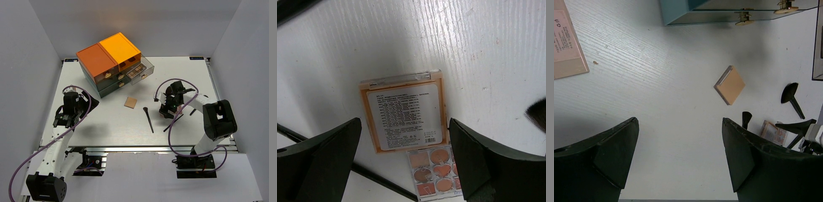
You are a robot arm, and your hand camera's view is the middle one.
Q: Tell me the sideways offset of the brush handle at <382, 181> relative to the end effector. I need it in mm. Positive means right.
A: -27
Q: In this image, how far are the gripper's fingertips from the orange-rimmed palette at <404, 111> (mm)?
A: 11
